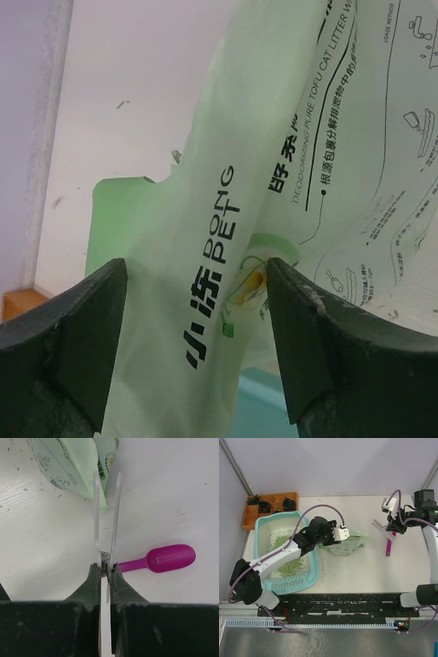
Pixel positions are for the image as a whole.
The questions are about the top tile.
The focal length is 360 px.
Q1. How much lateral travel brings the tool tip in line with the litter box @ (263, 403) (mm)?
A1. right 44

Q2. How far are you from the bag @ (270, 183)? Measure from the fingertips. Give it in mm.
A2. 52

